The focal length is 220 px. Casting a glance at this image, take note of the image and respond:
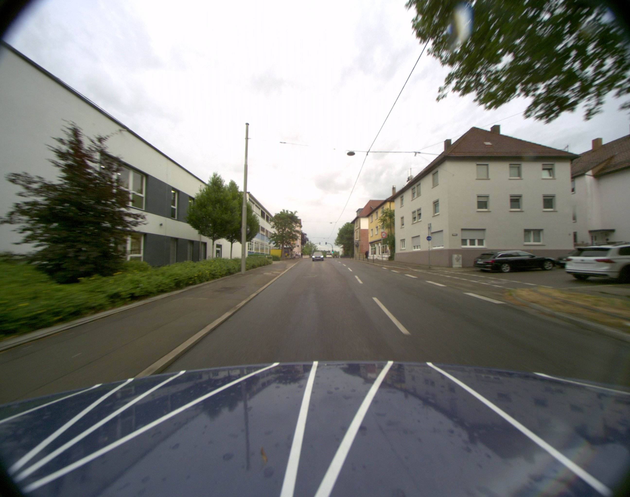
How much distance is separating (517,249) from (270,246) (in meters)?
43.5

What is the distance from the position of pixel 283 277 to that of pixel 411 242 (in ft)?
61.6

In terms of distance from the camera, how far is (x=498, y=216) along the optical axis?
18909mm

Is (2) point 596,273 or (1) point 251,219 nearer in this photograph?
(2) point 596,273

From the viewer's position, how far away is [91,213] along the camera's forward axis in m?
8.17

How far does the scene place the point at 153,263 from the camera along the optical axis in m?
16.0

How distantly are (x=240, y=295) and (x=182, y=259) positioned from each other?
14.9m

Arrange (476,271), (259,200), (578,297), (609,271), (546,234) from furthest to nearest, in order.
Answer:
(259,200)
(546,234)
(476,271)
(609,271)
(578,297)

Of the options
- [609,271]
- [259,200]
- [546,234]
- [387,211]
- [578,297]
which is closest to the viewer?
[578,297]

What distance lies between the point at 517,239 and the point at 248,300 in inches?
896

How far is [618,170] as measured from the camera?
66.4 ft

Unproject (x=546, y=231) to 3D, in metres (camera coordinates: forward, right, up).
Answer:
(18.89, 19.67, 1.62)

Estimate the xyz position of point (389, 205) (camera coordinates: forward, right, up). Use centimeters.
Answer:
(3442, 1132, 705)

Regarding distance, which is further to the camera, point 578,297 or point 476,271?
point 476,271

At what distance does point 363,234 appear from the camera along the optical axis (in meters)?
57.1

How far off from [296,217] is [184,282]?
34.7 meters

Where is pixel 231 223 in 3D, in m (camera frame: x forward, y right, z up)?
(17.67, -6.75, 2.16)

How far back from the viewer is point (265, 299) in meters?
7.64

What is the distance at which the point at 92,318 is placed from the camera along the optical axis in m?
5.00

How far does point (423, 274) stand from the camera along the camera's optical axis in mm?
14739

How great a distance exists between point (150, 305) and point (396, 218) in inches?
1201

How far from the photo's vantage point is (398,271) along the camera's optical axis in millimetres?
16920

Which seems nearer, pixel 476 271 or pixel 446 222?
pixel 476 271
